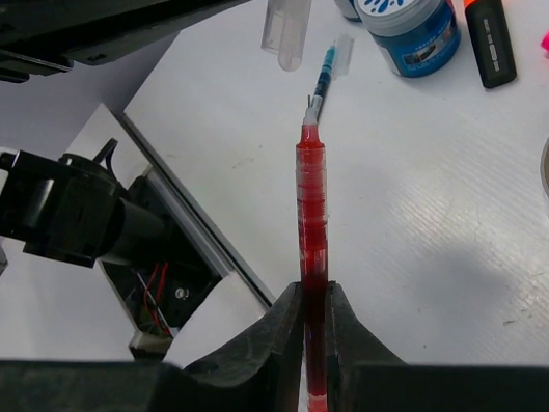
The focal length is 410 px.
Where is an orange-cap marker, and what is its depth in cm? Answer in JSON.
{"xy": [491, 32], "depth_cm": 30.2}
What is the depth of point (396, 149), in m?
0.33
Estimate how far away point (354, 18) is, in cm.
38.9
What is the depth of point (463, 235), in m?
0.28
